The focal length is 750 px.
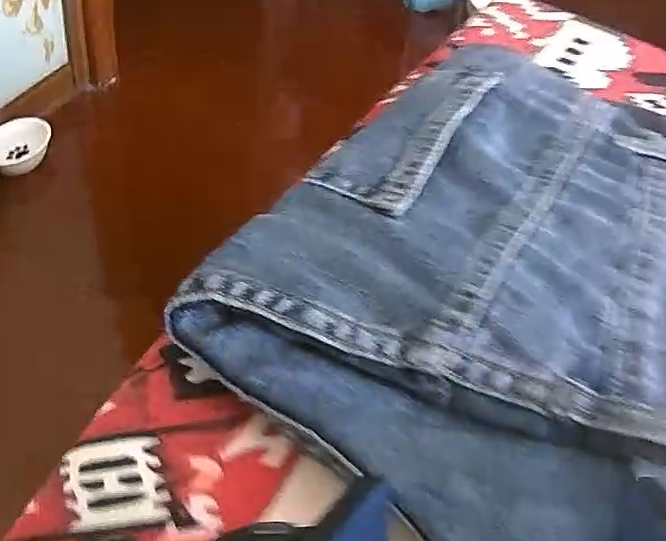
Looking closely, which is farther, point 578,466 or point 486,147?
point 486,147

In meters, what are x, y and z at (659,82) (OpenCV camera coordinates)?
(0.214, -0.131, 0.454)

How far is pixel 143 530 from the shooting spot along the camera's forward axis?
0.735 feet

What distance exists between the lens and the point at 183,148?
1239 millimetres

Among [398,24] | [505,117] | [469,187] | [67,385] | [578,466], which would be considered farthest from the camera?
[398,24]

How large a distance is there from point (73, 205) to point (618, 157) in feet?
3.199

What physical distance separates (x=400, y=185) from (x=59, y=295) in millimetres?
819

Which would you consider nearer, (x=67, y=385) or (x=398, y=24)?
(x=67, y=385)

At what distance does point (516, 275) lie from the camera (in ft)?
0.870

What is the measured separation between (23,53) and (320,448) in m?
1.187

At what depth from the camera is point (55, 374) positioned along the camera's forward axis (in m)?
0.907

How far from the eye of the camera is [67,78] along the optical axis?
4.317ft

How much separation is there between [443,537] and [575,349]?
0.274 feet

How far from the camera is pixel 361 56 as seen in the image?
4.857 ft

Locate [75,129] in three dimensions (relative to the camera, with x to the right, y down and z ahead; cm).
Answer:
(-47.2, -25.2, 126.7)

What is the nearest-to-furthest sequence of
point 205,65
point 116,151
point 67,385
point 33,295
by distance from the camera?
point 67,385, point 33,295, point 116,151, point 205,65

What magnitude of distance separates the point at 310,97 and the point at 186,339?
115.7 centimetres

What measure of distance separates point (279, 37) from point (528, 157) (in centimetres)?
129.2

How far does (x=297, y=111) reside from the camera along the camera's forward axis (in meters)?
1.327

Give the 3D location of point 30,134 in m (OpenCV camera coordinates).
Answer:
(-0.533, -0.234, 1.197)

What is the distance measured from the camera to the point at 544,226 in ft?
0.942

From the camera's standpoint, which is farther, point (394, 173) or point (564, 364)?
point (394, 173)

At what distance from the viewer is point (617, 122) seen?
343mm
